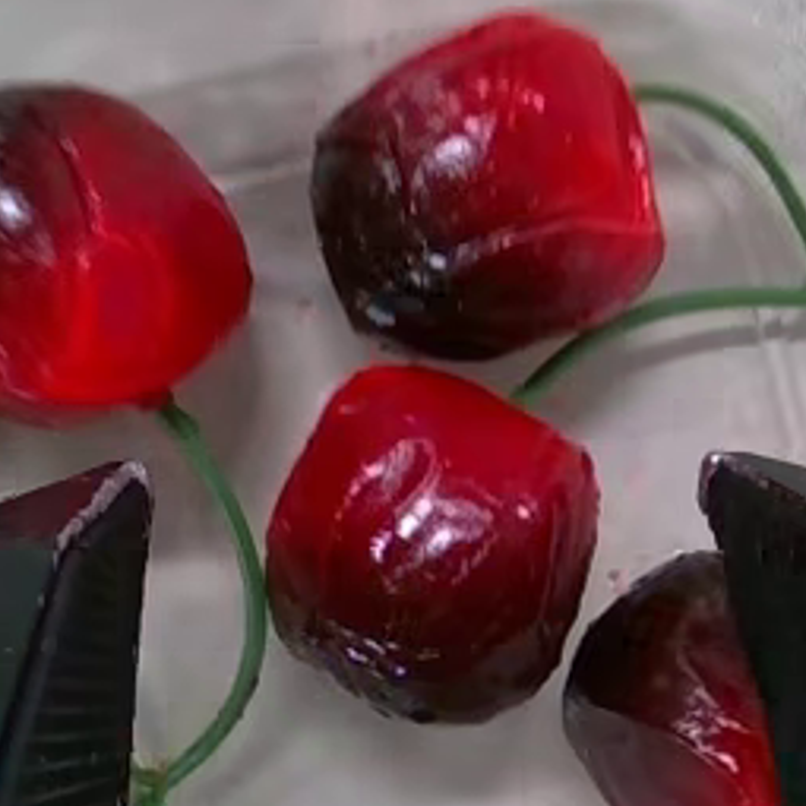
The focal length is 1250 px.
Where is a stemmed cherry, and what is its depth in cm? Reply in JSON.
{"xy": [494, 178], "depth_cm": 10.8}
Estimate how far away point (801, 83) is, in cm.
12.8
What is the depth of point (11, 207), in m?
0.105
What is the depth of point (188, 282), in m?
0.109
